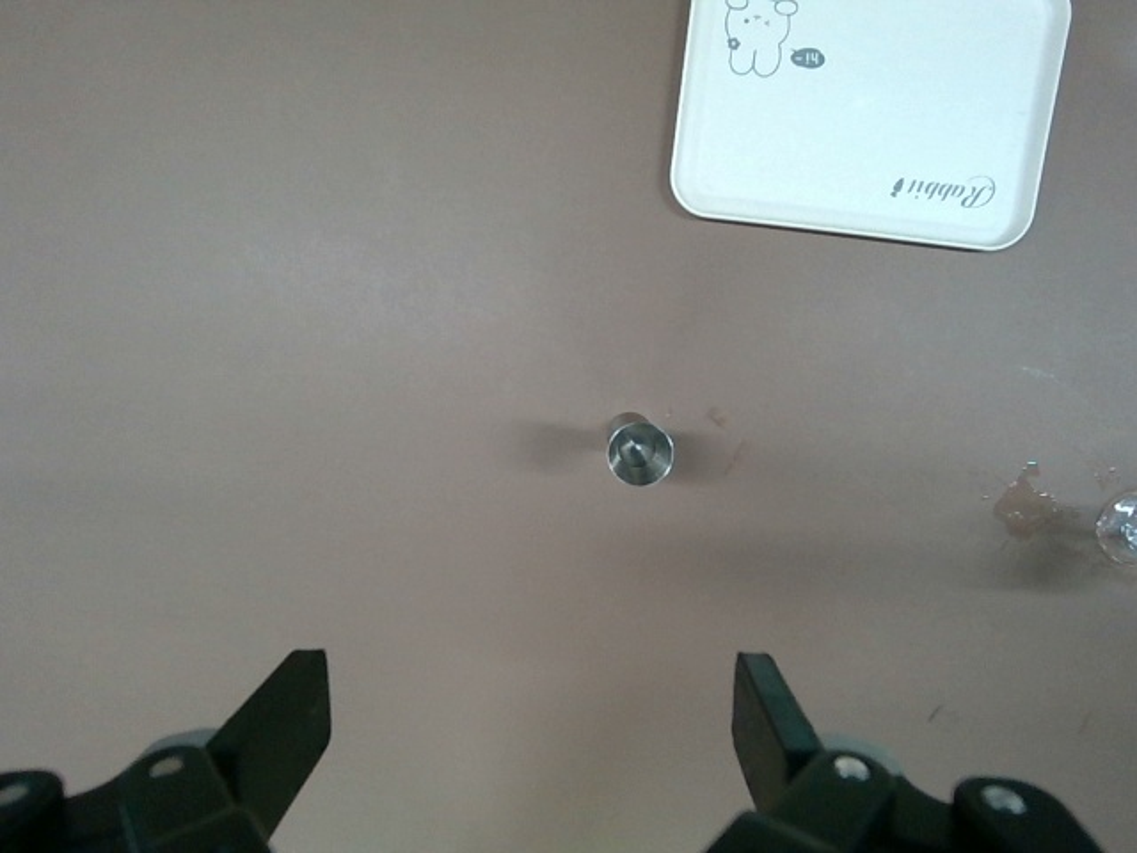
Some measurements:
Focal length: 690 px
To grasp the small metal jigger, the gripper must open about 1.9 inches.
The camera depth at the cream tray is 22.9 inches.
Comparing the small wet stain with the small metal jigger, the nearer to the camera is the small metal jigger.
